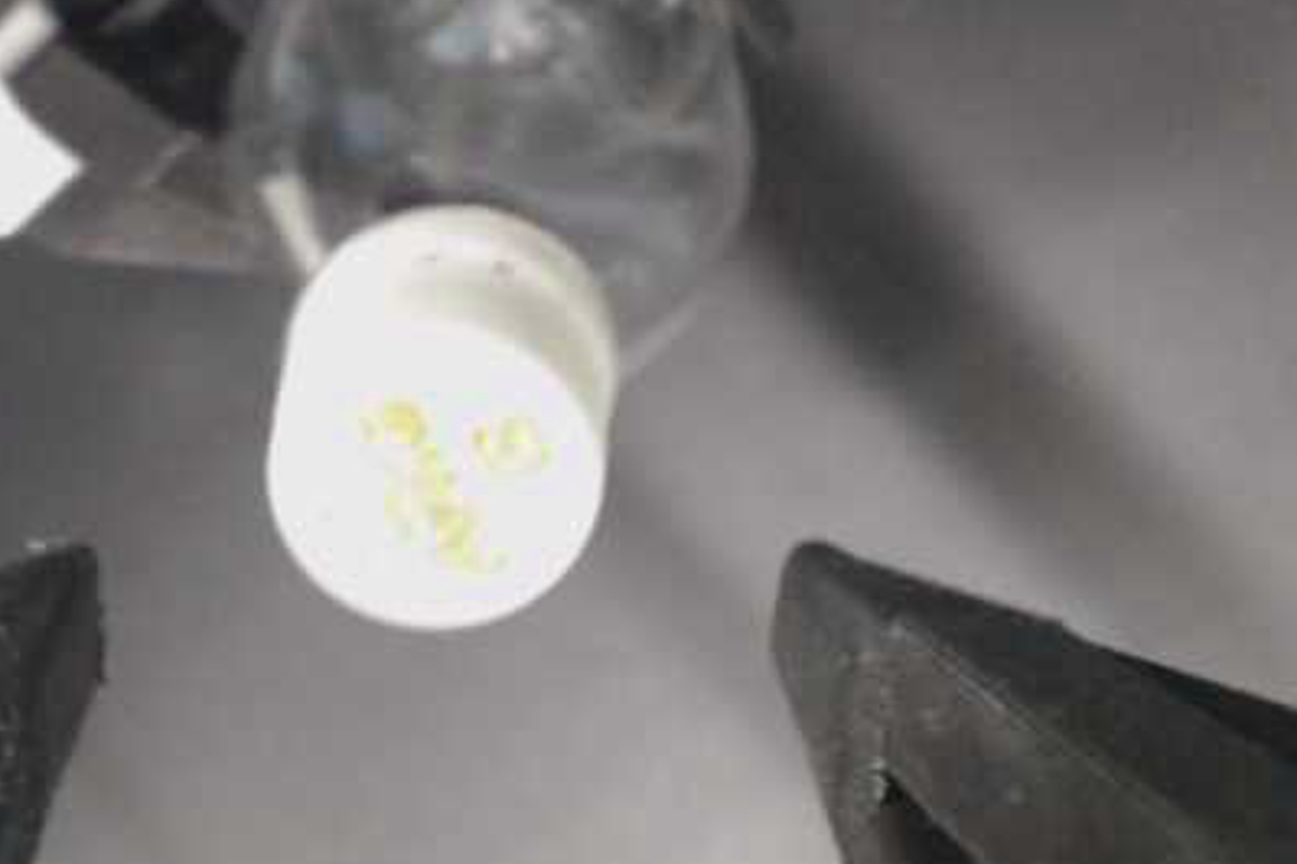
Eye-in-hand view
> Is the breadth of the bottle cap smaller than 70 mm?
yes
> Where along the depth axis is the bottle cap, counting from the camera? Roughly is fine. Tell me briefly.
About 191 mm from the camera.
